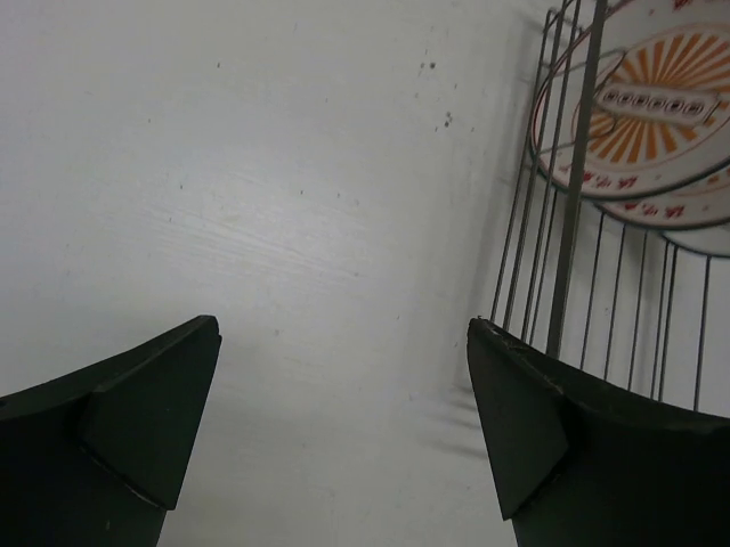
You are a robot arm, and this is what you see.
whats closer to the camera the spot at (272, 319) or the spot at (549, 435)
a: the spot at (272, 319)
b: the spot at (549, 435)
b
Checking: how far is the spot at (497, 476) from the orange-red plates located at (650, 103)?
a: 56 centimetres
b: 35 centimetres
b
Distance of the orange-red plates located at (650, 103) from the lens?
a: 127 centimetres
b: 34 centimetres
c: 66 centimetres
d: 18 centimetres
b
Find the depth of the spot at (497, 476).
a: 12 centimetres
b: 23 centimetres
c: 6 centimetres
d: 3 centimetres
a
